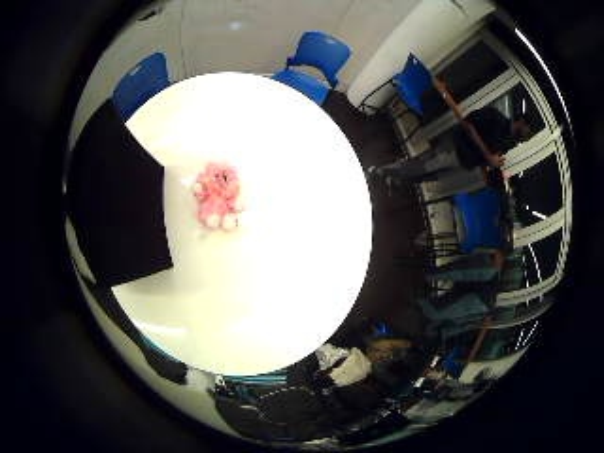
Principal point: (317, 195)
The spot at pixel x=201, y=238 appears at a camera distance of 26.3 cm.
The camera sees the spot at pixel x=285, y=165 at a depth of 40.6 cm.
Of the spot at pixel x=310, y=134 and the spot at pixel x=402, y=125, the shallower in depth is the spot at pixel x=310, y=134.
